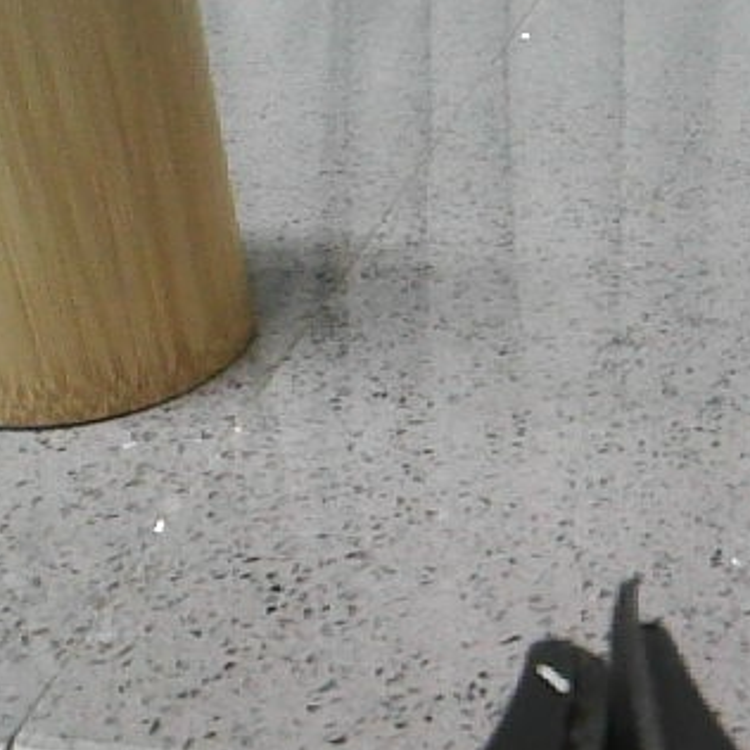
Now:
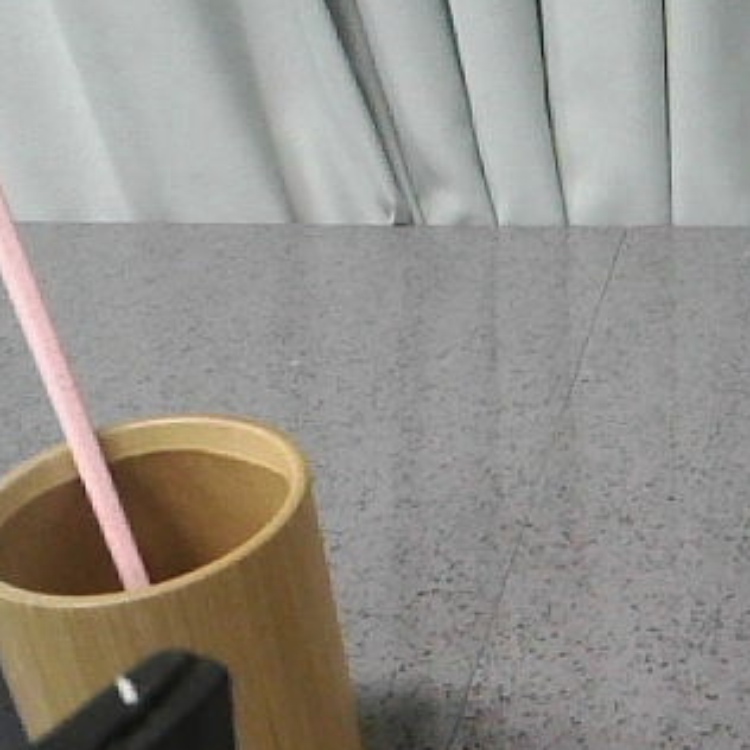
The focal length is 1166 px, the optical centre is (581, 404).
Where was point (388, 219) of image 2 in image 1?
out of view
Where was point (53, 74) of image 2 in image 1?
out of view
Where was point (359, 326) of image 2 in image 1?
[274, 2]
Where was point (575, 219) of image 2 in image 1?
out of view
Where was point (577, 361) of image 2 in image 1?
[514, 29]
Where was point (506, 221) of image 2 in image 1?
out of view
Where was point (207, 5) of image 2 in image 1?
out of view
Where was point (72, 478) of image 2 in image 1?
out of view
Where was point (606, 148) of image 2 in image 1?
out of view
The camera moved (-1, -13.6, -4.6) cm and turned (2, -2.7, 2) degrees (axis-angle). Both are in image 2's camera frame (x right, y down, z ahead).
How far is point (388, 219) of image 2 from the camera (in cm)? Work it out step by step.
Match in image 1: out of view, so can't triangulate
Depth ≈ 79.8 cm
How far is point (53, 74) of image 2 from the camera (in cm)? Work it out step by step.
Match in image 1: out of view, so can't triangulate
Depth ≈ 79.5 cm
